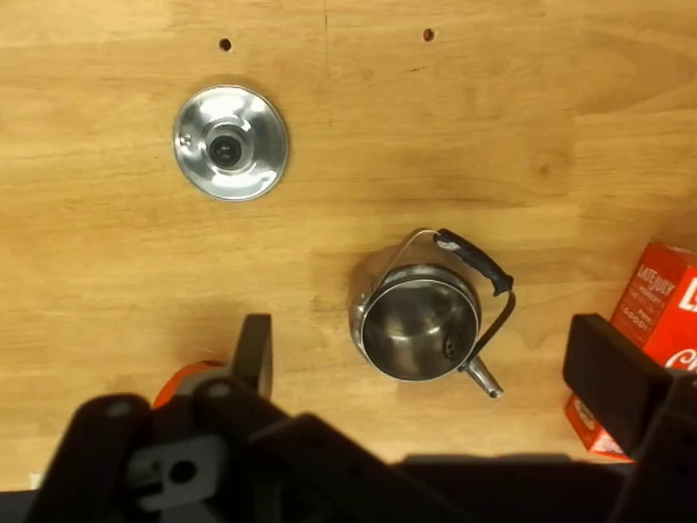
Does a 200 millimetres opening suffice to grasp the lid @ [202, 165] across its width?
Yes
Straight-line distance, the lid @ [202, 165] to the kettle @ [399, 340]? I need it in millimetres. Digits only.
225
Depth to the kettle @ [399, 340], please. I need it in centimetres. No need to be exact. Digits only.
49
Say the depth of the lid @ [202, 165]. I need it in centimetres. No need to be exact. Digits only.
46
